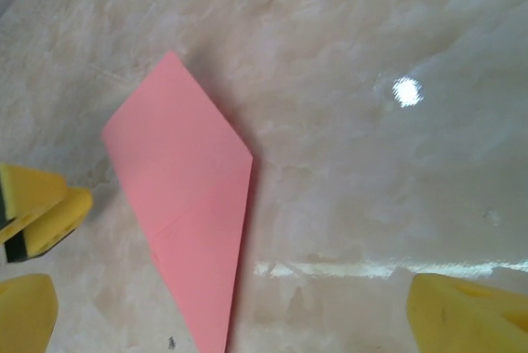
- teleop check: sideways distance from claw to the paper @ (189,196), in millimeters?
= 27 left
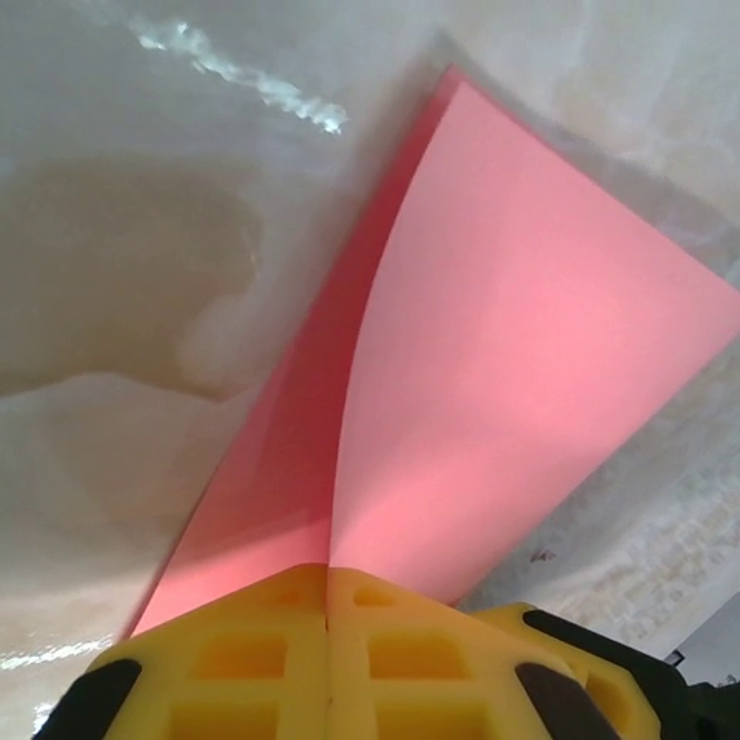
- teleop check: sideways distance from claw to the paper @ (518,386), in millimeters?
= 34 right
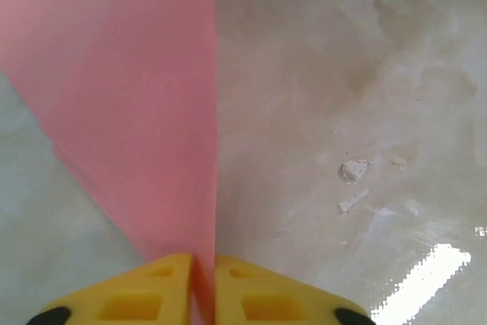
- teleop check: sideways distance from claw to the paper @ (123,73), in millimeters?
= 27 left
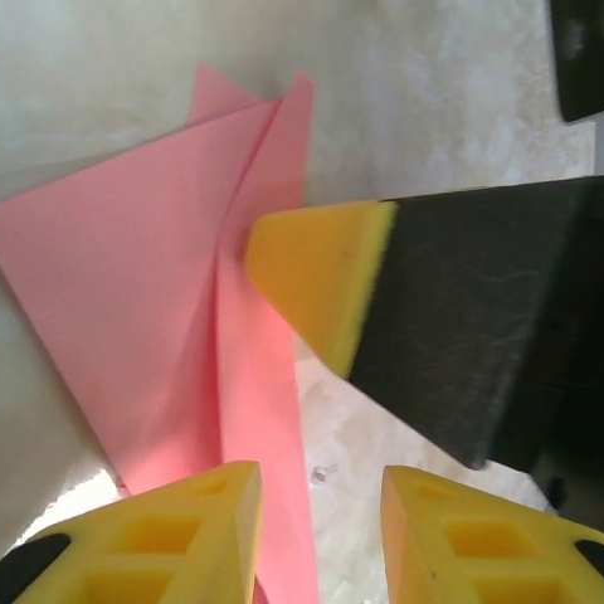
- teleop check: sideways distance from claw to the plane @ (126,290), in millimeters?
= 40 left
